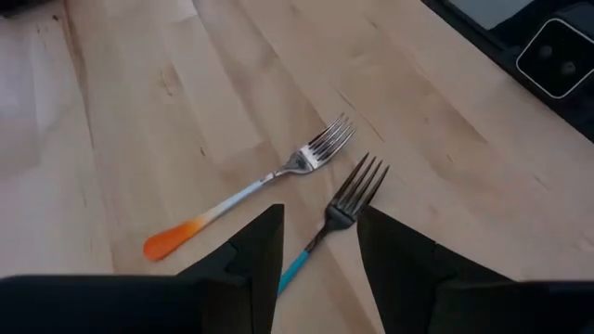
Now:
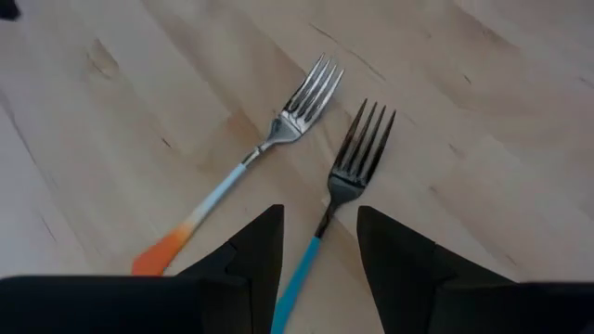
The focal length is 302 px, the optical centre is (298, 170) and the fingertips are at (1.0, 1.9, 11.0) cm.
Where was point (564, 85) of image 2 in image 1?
[522, 180]
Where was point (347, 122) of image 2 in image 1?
[350, 168]
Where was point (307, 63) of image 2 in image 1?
[329, 119]
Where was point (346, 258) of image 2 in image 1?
[325, 276]
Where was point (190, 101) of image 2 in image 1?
[231, 125]
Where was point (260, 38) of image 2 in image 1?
[297, 92]
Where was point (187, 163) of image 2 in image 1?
[215, 172]
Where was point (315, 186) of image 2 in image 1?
[313, 212]
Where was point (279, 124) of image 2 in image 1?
[297, 158]
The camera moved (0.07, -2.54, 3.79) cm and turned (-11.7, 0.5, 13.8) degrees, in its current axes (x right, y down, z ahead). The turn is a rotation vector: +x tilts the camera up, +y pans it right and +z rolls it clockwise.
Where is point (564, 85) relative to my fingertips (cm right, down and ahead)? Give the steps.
Same point in image 1: (522, 180)
Lens distortion: small
Corrected for the turn = (522, 180) rotated by (11.7, -0.5, -13.8) degrees = (514, 63)
Disparity in x = 514 − 564 = -50 px
Pixels from centre = 514 − 298 = 216 px
Depth = (focal length × move right − pixels from centre × move ahead) / disparity = (302 × 0.07 − 216 × 3.79) / (-50) = (21.14 − 818.64) / (-50) = -797.5 / (-50) = 15.9 cm
Right of the camera ≈ 14.2 cm
Down from the camera ≈ -4.5 cm
From the fingertips = (right, down, depth) − fingertips = (14.2, -4.5, 15.9) − (1.0, 1.9, 11.0) = (13.2, -6.4, 4.9) cm
If I closed now, would that point be between the fingertips? no
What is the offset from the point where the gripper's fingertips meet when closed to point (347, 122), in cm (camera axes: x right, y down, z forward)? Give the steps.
Same point in image 1: (350, 168)
Lens distortion: small
Corrected for the turn = (350, 168) rotated by (11.7, -0.5, -13.8) degrees = (339, 94)
Disparity in y = 94 − 122 = -28 px
Pixels from centre = 94 − 170 = -76 px
Depth = (focal length × move down − pixels from centre × move ahead) / disparity = (302 × (-2.54) − (-76) × 3.79) / (-28) = (-767.08 − (-288.04)) / (-28) = -479.04 / (-28) = 17.1 cm
Right of the camera = (x − centre x) × depth / focal length = (347 − 298) × 17.1 / 302 = 2.8 cm
Down from the camera = (y − centre y) × depth / focal length = (122 − 170) × 17.1 / 302 = -2.7 cm
From the fingertips = (right, down, depth) − fingertips = (2.8, -2.7, 17.1) − (1.0, 1.9, 11.0) = (1.8, -4.6, 6.1) cm
If I closed now, would that point be between the fingertips? no
